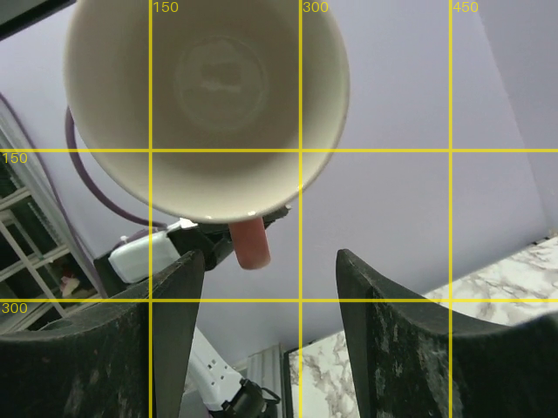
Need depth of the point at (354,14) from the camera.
Approximately 71.3 cm.
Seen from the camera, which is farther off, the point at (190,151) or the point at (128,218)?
The point at (128,218), I'd say.
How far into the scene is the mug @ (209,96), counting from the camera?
Somewhere near 14.5 cm.
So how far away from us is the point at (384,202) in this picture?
Somewhere near 81.5 cm.
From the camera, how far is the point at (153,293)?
I'd say 9.5 cm.
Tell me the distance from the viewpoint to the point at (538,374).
Maybe 3.6 cm.
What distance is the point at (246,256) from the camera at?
About 14.1 cm.
